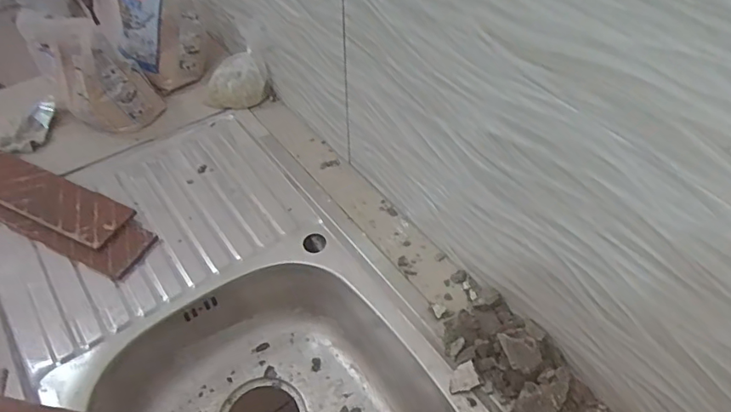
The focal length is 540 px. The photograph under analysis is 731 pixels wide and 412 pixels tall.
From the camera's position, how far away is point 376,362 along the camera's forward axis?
0.76 m

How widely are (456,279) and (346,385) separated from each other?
21.2cm

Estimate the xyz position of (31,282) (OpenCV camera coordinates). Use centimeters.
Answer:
(-44.8, 10.2, 72.3)

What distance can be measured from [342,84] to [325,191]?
0.16 metres

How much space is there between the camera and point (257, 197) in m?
0.80

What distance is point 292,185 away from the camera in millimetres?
824

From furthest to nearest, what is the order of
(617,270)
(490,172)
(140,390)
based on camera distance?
(140,390) > (490,172) > (617,270)

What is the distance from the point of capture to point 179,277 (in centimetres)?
72.3

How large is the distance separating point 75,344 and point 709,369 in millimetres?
667

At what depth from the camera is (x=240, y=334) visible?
2.535ft

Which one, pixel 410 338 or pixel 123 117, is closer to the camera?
pixel 410 338

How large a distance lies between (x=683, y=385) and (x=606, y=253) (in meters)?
0.13

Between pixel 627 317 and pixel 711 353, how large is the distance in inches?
3.07

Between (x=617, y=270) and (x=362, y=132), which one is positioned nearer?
(x=617, y=270)

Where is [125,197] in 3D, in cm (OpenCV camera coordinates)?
(-36.2, -1.3, 81.4)

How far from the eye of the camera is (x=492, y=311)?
2.063ft

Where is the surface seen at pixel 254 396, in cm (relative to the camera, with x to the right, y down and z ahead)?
(-15.2, 26.1, 74.2)

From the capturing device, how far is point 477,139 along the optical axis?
1.806 feet

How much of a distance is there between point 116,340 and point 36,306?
145 mm

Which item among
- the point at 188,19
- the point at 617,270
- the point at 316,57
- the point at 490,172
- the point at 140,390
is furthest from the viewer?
the point at 188,19

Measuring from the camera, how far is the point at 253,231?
761 millimetres

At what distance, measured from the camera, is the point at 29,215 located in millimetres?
777

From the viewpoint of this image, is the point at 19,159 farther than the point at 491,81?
Yes
